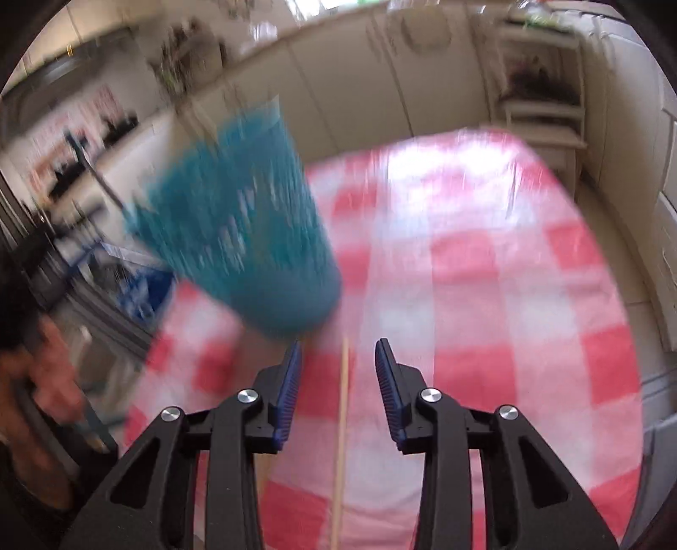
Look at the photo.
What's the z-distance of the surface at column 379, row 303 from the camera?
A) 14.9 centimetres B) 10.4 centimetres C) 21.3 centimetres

C)

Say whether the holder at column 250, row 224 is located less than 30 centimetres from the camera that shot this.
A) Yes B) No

A)

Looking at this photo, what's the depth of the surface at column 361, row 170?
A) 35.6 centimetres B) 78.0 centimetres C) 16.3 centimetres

A)

